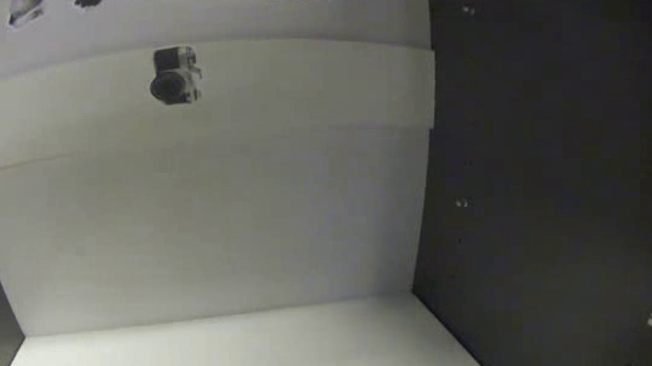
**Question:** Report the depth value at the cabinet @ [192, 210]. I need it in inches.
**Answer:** 10.6 inches.

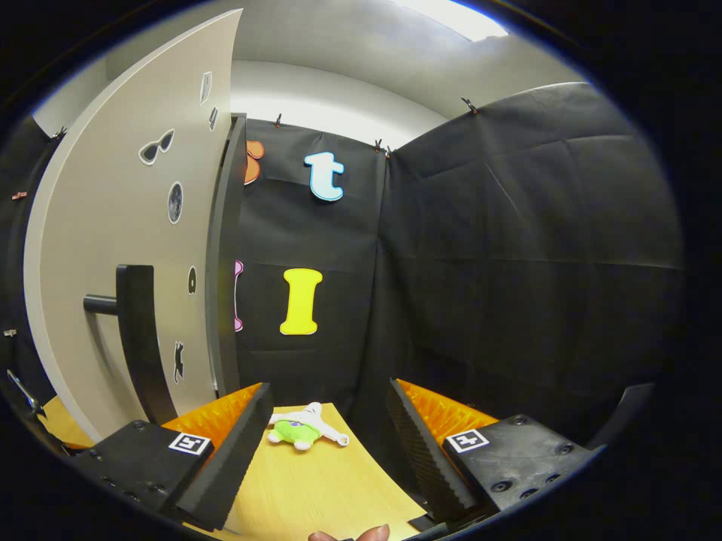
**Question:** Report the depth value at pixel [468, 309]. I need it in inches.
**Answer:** 29.1 inches.

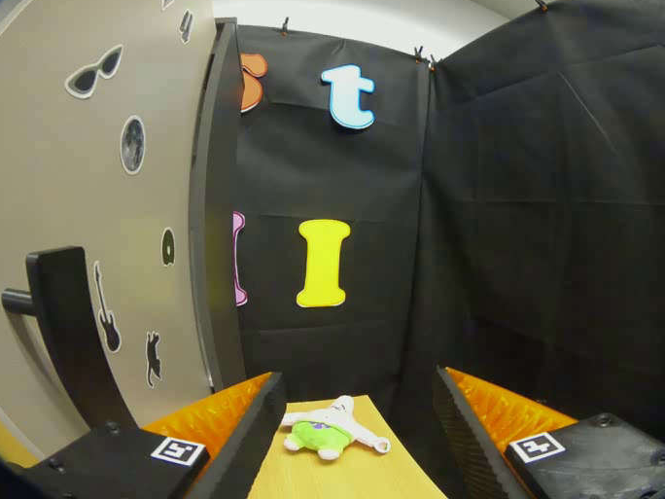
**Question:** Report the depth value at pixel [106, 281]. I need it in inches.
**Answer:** 6.2 inches.

